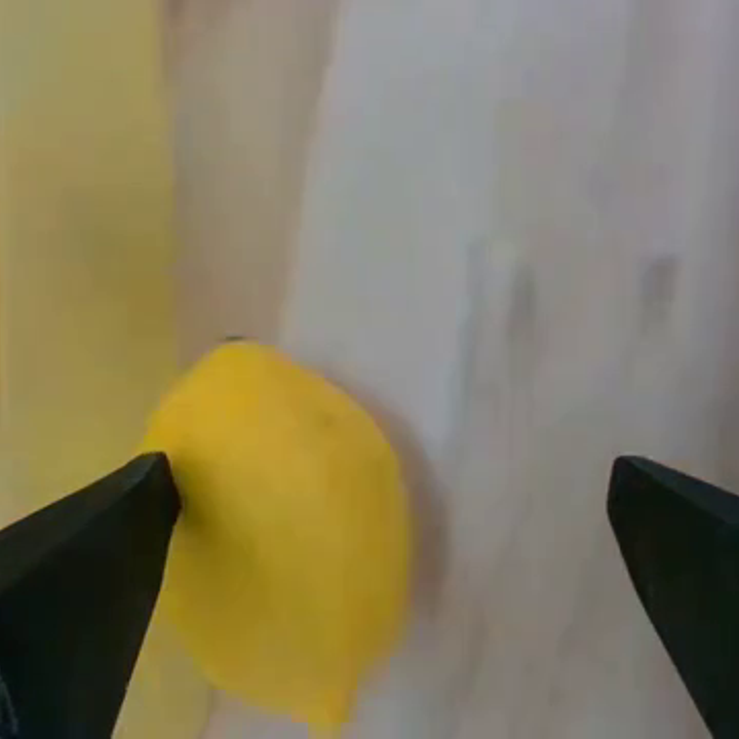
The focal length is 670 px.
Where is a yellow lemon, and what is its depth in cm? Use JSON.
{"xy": [282, 536], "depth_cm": 10.9}
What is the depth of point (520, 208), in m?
0.148
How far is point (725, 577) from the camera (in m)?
0.079
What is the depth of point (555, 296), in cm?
14.3
